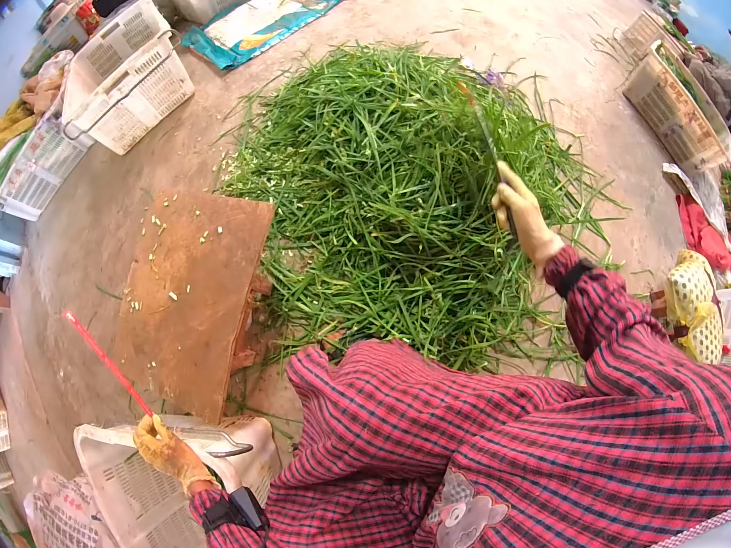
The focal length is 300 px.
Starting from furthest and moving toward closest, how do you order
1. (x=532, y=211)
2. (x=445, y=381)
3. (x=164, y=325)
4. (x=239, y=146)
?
(x=239, y=146), (x=164, y=325), (x=532, y=211), (x=445, y=381)

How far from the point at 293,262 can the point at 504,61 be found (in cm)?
120.7

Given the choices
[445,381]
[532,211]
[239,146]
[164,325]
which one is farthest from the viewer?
[239,146]

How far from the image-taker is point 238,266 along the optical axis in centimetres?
52.8

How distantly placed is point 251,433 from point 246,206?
49.6 centimetres

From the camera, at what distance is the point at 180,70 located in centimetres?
79.0

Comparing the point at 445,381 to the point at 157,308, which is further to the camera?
the point at 157,308

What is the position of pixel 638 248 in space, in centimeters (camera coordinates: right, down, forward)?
(109.6, -10.8, 85.1)

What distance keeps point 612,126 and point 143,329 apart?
1992 mm

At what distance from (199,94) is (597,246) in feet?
5.333

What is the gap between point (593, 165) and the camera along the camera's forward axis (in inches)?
34.93

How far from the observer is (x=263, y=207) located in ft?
1.782

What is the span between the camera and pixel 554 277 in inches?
14.97

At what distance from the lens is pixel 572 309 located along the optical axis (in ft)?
1.165

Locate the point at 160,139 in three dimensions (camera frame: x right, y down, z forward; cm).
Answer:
(-87.5, -56.3, 97.3)

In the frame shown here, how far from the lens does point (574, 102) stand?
0.978 m

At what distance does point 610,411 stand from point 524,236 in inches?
11.88

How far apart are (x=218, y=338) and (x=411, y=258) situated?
1.463 ft

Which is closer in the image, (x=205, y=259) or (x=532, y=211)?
(x=532, y=211)

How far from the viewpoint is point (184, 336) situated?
1.655 feet

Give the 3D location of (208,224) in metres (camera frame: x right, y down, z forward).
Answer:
(-0.308, -0.096, 0.534)

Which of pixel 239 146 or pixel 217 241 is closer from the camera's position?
pixel 217 241

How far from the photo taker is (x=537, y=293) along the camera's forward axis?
30.53 inches
